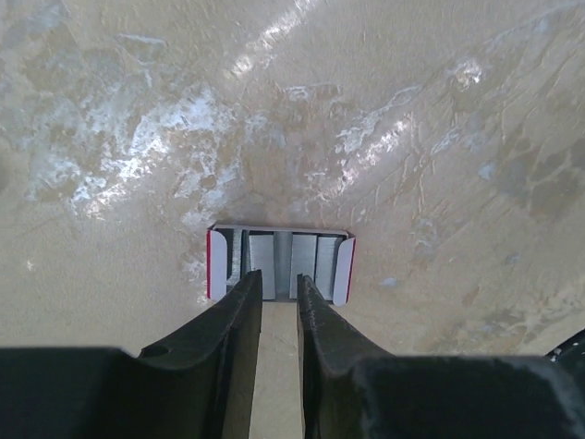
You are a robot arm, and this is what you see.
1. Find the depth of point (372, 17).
15.7 centimetres
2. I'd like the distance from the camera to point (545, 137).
17.6 centimetres
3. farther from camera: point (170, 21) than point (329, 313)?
Yes
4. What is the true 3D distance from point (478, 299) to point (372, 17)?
15.9 centimetres
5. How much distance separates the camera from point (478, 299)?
20.3 centimetres
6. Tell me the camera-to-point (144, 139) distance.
17.0 centimetres
